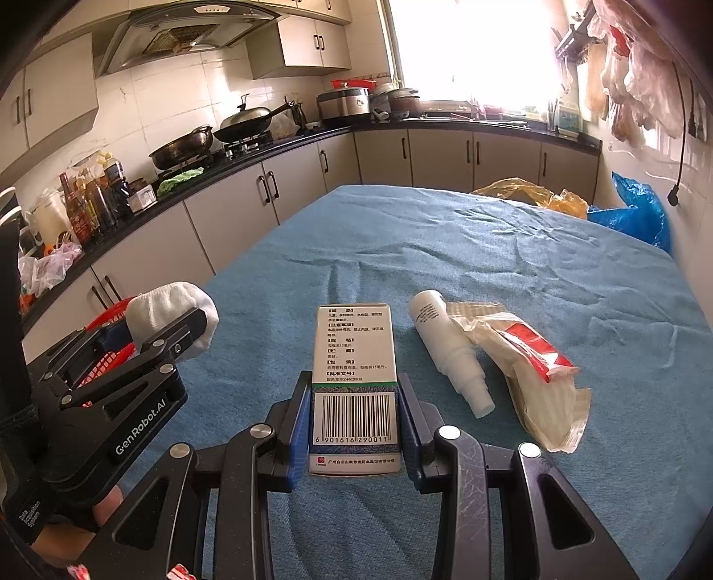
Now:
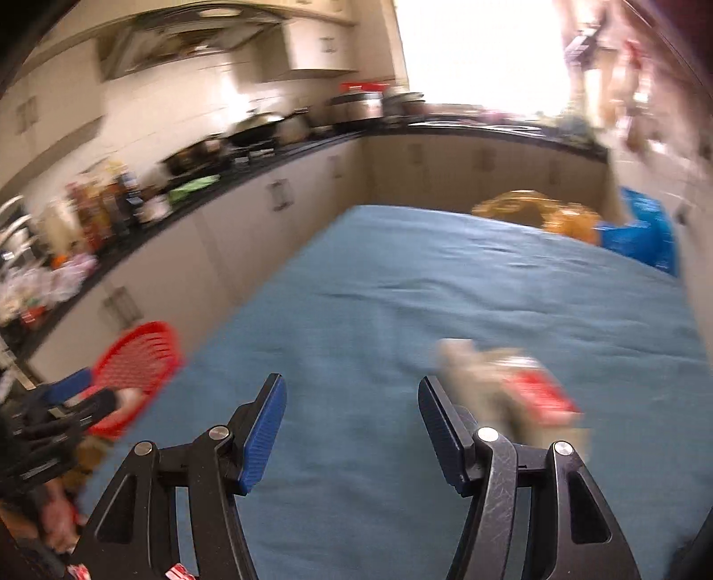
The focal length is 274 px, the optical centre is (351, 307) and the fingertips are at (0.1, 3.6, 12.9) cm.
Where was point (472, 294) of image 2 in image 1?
[454, 258]
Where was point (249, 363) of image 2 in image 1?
[214, 328]
